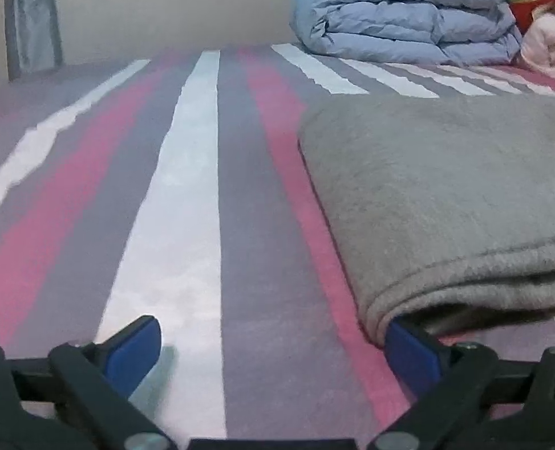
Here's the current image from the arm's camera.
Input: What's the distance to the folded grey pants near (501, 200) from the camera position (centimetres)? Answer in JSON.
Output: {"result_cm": 17.7}
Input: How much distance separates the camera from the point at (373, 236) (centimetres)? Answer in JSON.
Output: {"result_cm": 17.8}
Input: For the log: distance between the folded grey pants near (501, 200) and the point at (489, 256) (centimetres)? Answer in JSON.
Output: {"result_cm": 4.6}
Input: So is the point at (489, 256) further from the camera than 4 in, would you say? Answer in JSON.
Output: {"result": true}
